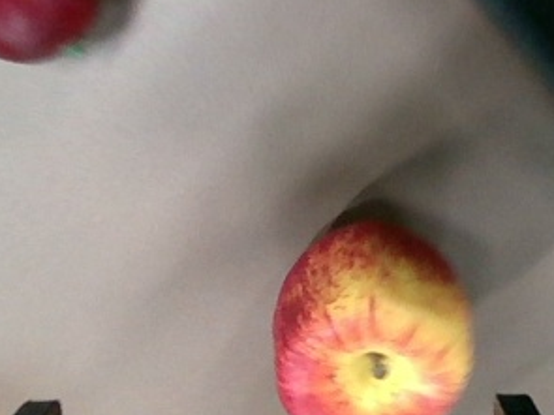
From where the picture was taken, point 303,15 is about 25.3 centimetres away.
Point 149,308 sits 29.8 centimetres from the camera.
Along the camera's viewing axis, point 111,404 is 31.6 centimetres out.
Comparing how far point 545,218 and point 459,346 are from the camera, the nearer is point 459,346.
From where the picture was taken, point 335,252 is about 25.2 centimetres away.
